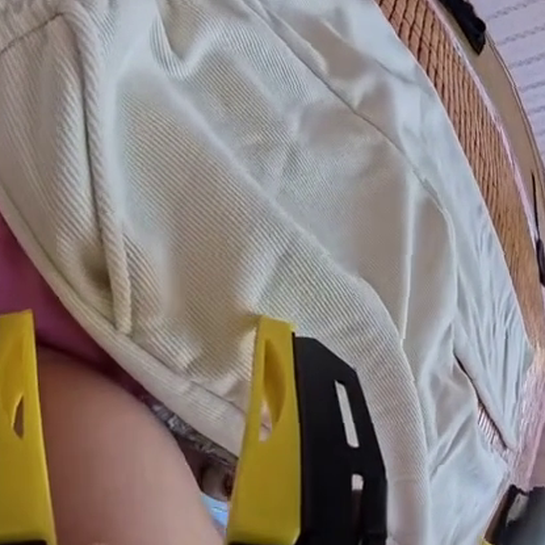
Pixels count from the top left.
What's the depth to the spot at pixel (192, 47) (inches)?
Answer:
7.1 inches
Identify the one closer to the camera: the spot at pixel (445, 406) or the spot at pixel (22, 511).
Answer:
the spot at pixel (22, 511)
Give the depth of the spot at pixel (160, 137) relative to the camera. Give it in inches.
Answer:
6.0 inches
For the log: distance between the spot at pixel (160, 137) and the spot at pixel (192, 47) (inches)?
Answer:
2.7 inches
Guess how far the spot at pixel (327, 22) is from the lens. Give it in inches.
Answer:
10.4 inches
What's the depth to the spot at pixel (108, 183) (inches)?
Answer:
5.0 inches
